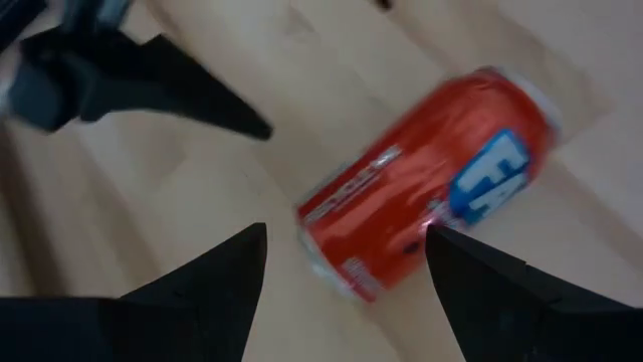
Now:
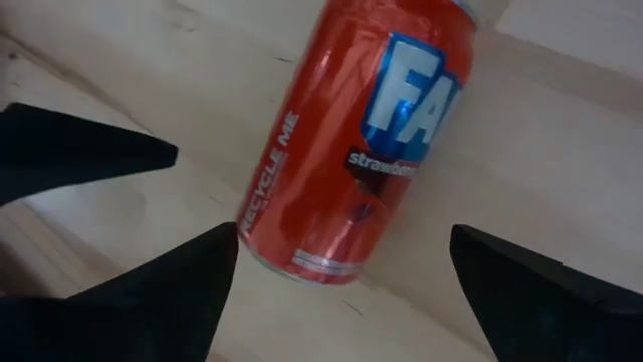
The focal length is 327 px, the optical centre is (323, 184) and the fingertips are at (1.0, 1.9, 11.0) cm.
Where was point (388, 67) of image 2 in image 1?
[487, 150]
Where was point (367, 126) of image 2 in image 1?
[454, 184]
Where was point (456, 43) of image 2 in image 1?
[539, 155]
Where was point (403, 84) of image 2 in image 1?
[494, 167]
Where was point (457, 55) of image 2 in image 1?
[536, 163]
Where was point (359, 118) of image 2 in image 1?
[449, 177]
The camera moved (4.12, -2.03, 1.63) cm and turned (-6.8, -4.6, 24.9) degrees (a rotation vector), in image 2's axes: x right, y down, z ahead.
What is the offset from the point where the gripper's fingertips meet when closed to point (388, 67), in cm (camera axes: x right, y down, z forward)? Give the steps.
In image 1: (487, 150)
Lens distortion: small
Corrected for the turn = (487, 150) rotated by (6.8, 4.6, -24.9) degrees = (486, 31)
Disparity in x = 486 - 388 = 98 px
Pixels from centre = 486 - 323 = 163 px
Depth = (focal length * move right - pixels from centre * move ahead) / disparity = (327 * 4.12 - 163 * 1.63) / 98 = (1347.24 - 265.69) / 98 = 1081.55 / 98 = 11.0 cm
Right of the camera = (x - centre x) * depth / focal length = (388 - 323) * 11.0 / 327 = 2.2 cm
Down from the camera = (y - centre y) * depth / focal length = (67 - 184) * 11.0 / 327 = -3.9 cm
From the fingertips = (right, down, depth) - fingertips = (2.2, -3.9, 11.0) - (1.0, 1.9, 11.0) = (1.2, -5.8, 0.0) cm
Between the fingers? no
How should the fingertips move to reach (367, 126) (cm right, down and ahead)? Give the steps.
In image 1: (454, 184)
Lens distortion: small
Corrected for the turn = (454, 184) rotated by (6.8, 4.6, -24.9) degrees = (466, 81)
Disparity in x = 466 - 367 = 99 px
Pixels from centre = 466 - 323 = 143 px
Depth = (focal length * move right - pixels from centre * move ahead) / disparity = (327 * 4.12 - 143 * 1.63) / 99 = (1347.24 - 233.09) / 99 = 1114.15 / 99 = 11.3 cm
Right of the camera = (x - centre x) * depth / focal length = (367 - 323) * 11.3 / 327 = 1.5 cm
Down from the camera = (y - centre y) * depth / focal length = (126 - 184) * 11.3 / 327 = -2.0 cm
From the fingertips = (right, down, depth) - fingertips = (1.5, -2.0, 11.3) - (1.0, 1.9, 11.0) = (0.5, -3.9, 0.3) cm
Between the fingers? no
